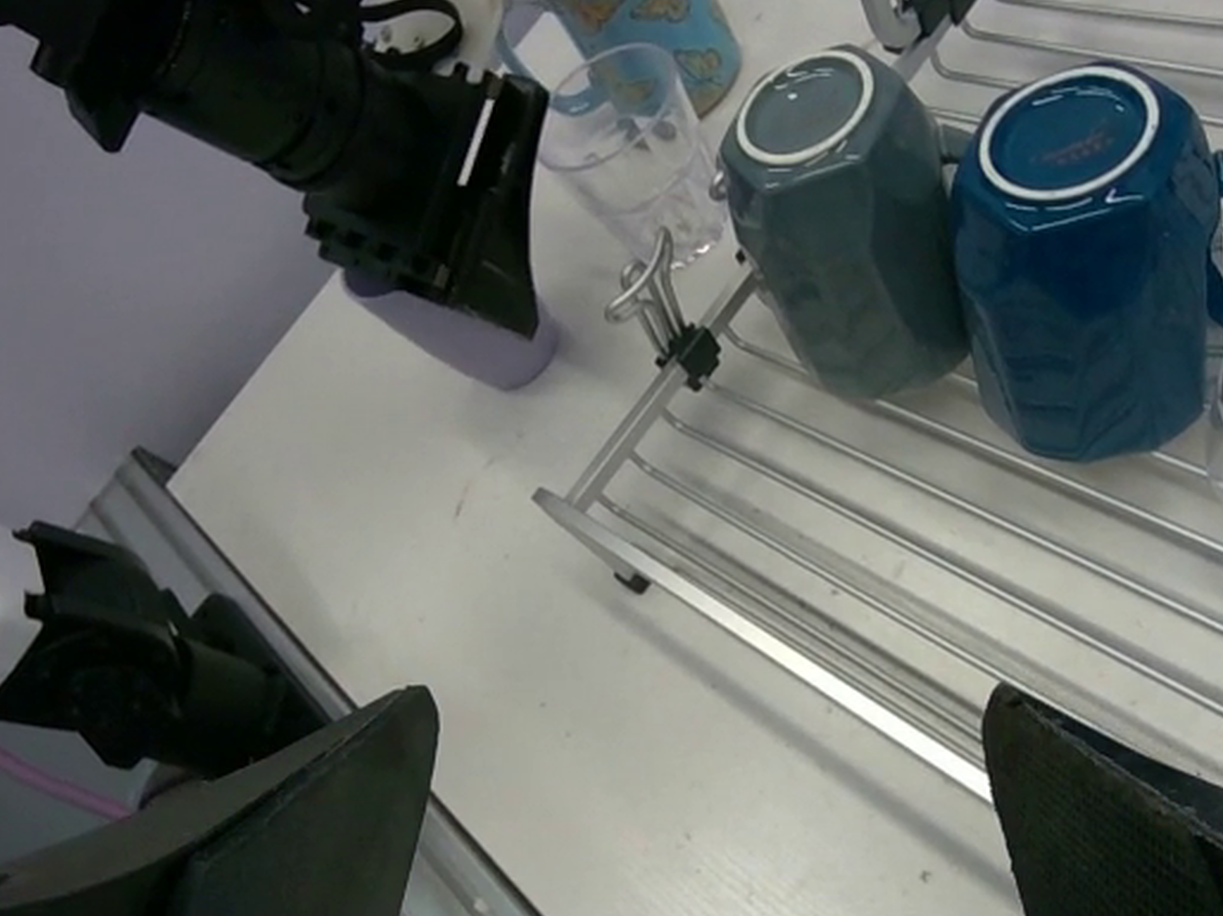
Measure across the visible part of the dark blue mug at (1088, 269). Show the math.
Actual span ≈ 11.8 cm
Opposite edges: (1014, 436), (1170, 89)
Span in pixels = √((1170 - 1014)² + (436 - 89)²) = 380 px
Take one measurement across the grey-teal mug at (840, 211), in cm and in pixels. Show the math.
Actual span ≈ 12.3 cm
Opposite edges: (814, 55), (871, 395)
Span in pixels = √((871 - 814)² + (395 - 55)²) = 345 px
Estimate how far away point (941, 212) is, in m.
0.312
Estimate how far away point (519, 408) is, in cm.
53.8
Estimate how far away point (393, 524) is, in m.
0.545
